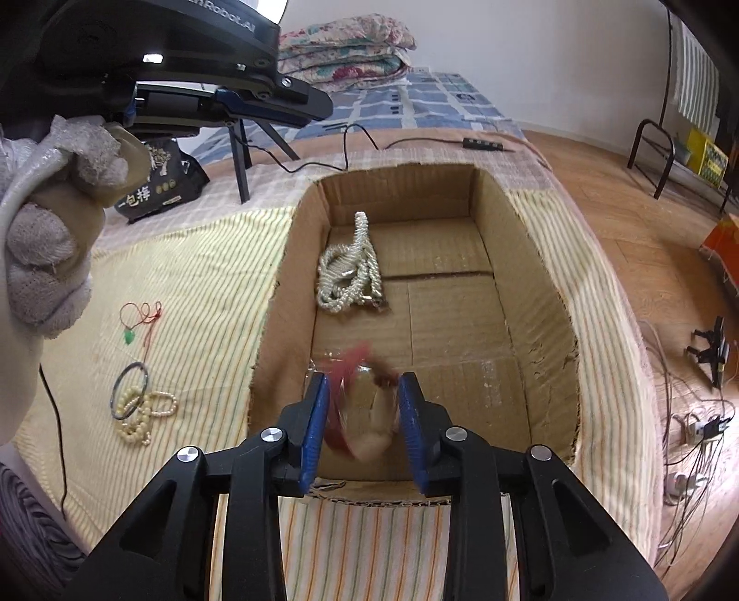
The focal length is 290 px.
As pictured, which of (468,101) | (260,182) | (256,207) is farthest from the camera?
(468,101)

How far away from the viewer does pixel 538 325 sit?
16.0cm

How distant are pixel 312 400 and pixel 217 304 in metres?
0.217

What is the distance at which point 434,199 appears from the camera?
0.266 meters

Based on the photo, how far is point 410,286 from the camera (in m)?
0.235

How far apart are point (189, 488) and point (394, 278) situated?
21.6cm

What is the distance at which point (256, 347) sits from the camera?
8.92 inches

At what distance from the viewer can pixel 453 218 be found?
0.274 metres

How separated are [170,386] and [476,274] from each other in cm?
29.7

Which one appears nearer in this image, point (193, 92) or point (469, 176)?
point (193, 92)

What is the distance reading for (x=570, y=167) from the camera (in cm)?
94.1

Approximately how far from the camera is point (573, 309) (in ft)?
0.650

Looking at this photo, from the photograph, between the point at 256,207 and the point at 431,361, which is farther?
the point at 256,207

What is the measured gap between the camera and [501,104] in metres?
1.132

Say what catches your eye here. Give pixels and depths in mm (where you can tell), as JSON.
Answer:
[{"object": "cream bead bracelet", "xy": [143, 415]}, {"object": "red-strapped watch", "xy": [363, 406]}, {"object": "dark bangle", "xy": [130, 388]}, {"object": "open cardboard box", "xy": [549, 332], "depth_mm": 149}, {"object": "black bag", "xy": [159, 180], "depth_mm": 398}, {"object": "white pearl necklace", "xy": [349, 272]}]

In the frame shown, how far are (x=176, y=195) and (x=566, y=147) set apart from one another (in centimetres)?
172.1

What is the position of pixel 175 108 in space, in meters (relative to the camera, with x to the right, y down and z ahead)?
(-0.093, -0.098, 0.091)

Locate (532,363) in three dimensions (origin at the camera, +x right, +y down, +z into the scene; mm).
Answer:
(113, 37, 164)
